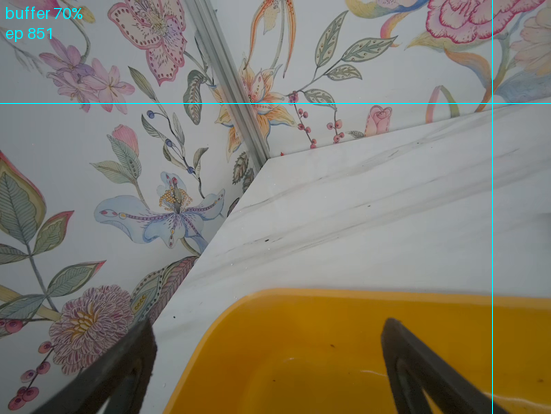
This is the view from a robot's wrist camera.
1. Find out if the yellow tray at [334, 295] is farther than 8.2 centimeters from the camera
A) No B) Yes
B
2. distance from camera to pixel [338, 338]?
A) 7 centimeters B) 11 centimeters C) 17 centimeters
C
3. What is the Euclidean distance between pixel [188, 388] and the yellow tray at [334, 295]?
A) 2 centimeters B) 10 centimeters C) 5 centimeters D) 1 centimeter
B
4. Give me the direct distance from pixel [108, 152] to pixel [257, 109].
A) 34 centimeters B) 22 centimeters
A
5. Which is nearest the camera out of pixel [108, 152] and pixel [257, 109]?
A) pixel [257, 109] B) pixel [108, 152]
B
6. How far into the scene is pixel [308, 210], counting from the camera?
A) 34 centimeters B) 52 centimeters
A
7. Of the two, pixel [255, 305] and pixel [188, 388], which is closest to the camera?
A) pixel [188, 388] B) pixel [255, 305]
A
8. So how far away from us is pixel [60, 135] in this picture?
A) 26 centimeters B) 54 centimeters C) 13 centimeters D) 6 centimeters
A
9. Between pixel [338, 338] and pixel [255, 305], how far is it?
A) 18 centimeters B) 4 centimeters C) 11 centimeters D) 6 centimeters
D
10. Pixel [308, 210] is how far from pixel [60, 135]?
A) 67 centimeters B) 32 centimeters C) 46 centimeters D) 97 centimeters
B
